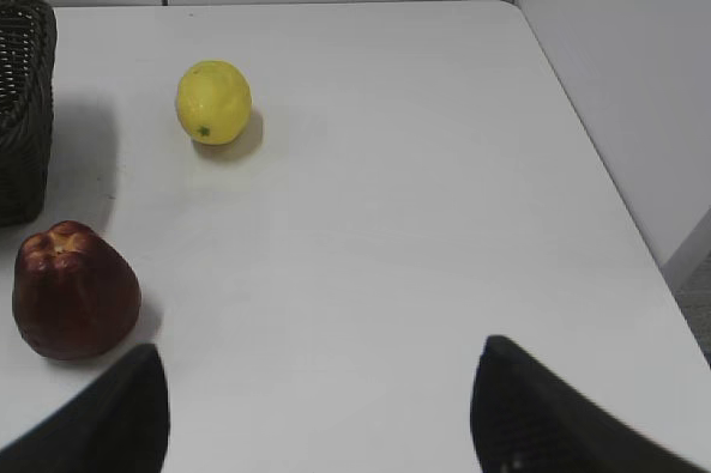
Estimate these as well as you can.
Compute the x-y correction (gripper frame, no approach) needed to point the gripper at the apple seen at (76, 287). Left by 13.1 cm, down by 7.0 cm.
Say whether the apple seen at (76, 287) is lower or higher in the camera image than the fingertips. Higher.
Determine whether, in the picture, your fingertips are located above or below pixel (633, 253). Below.
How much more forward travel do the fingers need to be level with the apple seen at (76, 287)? Around 19.0 cm.
